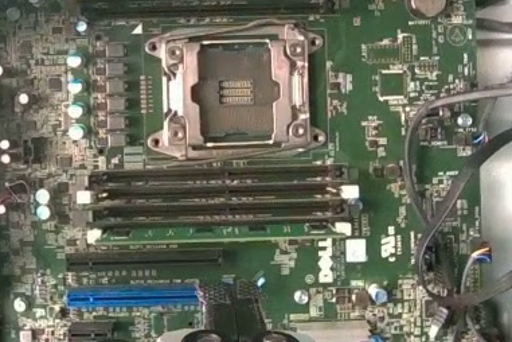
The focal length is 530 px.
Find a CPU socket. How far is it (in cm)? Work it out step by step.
Position in the image: (237, 97)
Endpoints: (162, 93), (307, 87)
Apparent span = √((307 - 162)² + (93 - 87)²) = 145 px
True span ≈ 8.4 cm
Distance = focal length × true span / apparent span = 530 × 8.4 / 145 = 30.7 cm
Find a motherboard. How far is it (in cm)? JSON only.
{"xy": [200, 103], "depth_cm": 31.0}
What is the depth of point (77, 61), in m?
0.306
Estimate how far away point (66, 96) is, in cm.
31.3
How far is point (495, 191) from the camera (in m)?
0.327
